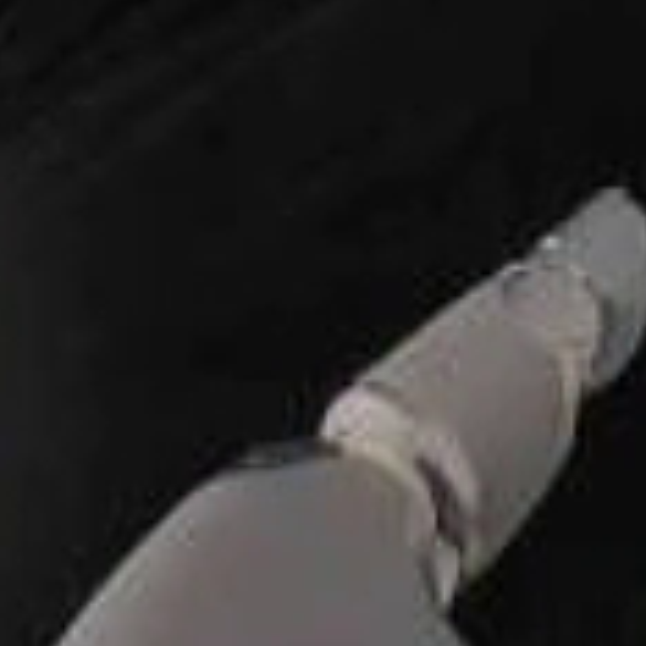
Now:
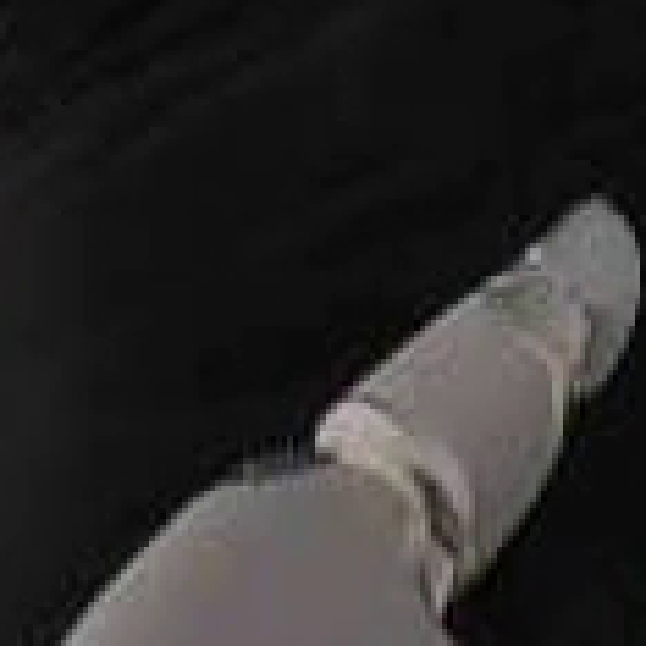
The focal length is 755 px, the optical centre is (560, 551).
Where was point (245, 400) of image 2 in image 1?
[245, 386]
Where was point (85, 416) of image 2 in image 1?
[87, 413]
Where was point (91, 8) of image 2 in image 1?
[82, 8]
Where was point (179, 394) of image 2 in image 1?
[180, 385]
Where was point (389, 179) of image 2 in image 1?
[385, 156]
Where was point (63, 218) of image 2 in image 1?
[61, 218]
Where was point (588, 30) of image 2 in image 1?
out of view
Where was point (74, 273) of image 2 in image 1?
[73, 272]
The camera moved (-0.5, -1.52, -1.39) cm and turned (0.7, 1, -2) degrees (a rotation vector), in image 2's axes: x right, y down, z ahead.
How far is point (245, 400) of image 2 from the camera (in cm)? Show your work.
Same point in image 1: (245, 386)
Lens distortion: too large to triangulate
Estimated depth ≈ 87.0 cm
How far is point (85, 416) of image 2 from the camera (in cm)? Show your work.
Same point in image 1: (87, 413)
Lens distortion: too large to triangulate
Estimated depth ≈ 97.6 cm
